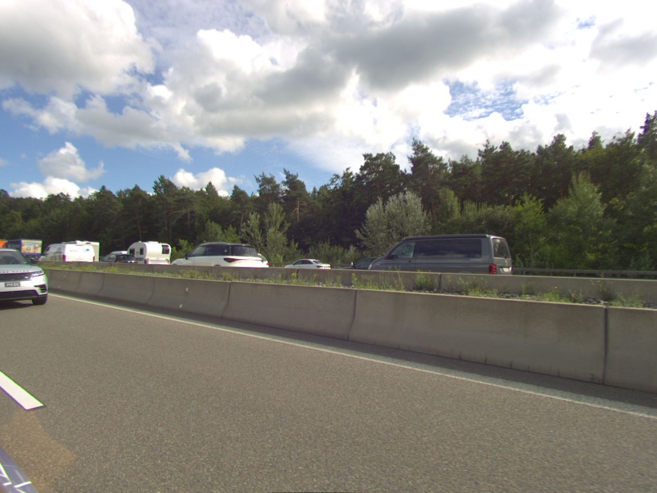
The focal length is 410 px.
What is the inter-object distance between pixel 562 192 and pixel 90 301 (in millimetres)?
56173

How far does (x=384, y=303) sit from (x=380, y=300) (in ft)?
0.29

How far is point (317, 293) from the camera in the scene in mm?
7474

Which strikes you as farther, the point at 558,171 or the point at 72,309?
the point at 558,171

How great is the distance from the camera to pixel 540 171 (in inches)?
1995

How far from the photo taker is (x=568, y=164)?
51.1 m

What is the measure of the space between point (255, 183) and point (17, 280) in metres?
66.7

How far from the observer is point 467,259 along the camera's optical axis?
40.8 ft

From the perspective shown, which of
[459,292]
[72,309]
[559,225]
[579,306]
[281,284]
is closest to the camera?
[579,306]

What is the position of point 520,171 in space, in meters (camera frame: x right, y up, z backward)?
(22.94, 8.75, -50.05)

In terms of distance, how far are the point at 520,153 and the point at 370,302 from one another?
174ft

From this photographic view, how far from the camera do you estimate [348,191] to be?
214 ft

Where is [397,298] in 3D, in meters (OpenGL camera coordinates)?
(1.07, -0.79, -6.42)

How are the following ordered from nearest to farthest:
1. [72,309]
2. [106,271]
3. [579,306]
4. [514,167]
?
[579,306]
[72,309]
[106,271]
[514,167]

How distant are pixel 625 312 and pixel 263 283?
6.31 metres

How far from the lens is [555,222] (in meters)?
32.1

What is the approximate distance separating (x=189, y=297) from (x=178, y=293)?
0.61 meters

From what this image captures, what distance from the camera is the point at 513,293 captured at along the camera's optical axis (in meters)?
6.02

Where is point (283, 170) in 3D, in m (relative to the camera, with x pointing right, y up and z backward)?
(-8.22, 13.47, -74.43)

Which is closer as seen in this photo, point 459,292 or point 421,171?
point 459,292

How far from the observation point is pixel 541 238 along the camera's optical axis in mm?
35098

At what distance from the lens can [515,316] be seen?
533 cm

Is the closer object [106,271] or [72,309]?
[72,309]
